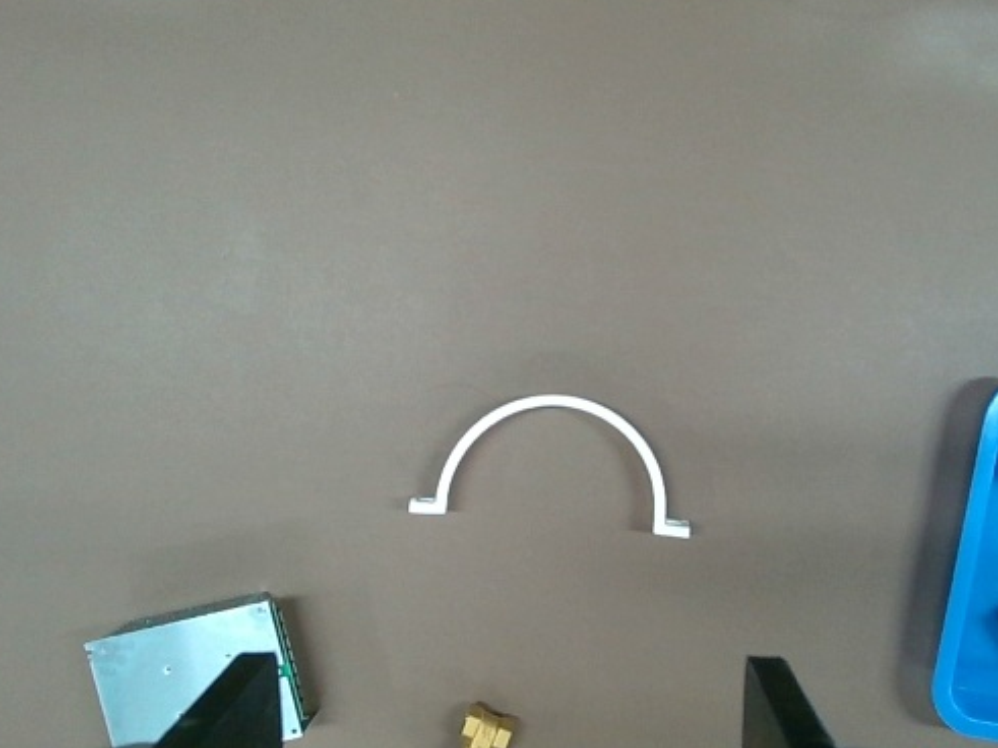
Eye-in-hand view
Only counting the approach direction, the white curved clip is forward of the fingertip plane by 38.6 cm.
